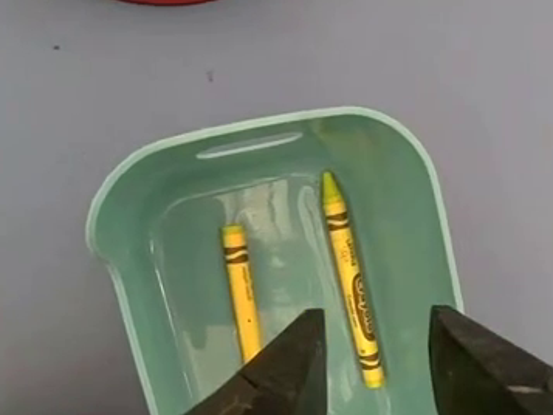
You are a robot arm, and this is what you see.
Carrying the yellow crayon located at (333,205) to the teal plastic tray located at (233,174) means a horizontal move to the left in the frame.
Gripper direction (vertical, image) to get closer to the teal plastic tray located at (233,174): up.
